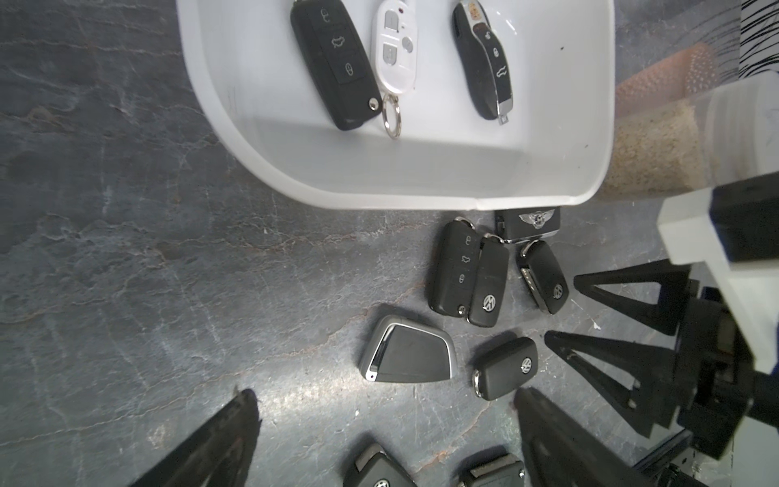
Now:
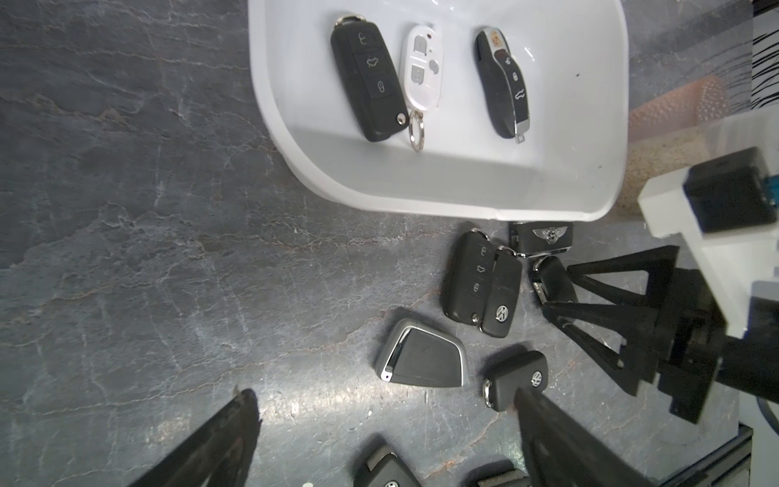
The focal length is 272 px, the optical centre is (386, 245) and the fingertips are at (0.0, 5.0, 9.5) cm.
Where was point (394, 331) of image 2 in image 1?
[377, 329]
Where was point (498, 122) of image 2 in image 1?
[479, 102]
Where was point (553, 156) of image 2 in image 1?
[539, 137]
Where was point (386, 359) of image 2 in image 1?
[370, 358]
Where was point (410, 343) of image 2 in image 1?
[394, 340]
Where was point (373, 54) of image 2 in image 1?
[339, 32]
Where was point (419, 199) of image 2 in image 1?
[396, 193]
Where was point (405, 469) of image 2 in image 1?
[395, 467]
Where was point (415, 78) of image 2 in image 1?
[387, 58]
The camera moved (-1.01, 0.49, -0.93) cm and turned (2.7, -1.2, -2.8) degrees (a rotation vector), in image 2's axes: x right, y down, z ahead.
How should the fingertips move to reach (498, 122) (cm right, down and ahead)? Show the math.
Same point in image 1: (479, 102)
Lens distortion: small
Without the rotation = (479, 102) rotated by (-2.7, 1.2, 2.8) degrees = (490, 122)
Shift in x = 490 − 498 = -8 px, too small to triangulate
Depth ≈ 21.8 cm
Right of the camera ≈ 9.0 cm
Down from the camera ≈ -9.3 cm
From the fingertips = (right, down, depth) − fingertips = (9.0, -9.3, 21.8) − (0.0, 5.0, 9.5) = (9.0, -14.3, 12.3) cm
Between the fingers? no
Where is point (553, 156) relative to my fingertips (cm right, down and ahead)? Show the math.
Same point in image 1: (539, 137)
Lens distortion: small
Without the rotation = (539, 137) rotated by (-2.7, 1.2, 2.8) degrees = (549, 158)
Shift in x = 549 − 553 = -4 px, too small to triangulate
Depth ≈ 23.6 cm
Right of the camera ≈ 14.5 cm
Down from the camera ≈ -7.3 cm
From the fingertips = (right, down, depth) − fingertips = (14.5, -7.3, 23.6) − (0.0, 5.0, 9.5) = (14.5, -12.3, 14.1) cm
Between the fingers? no
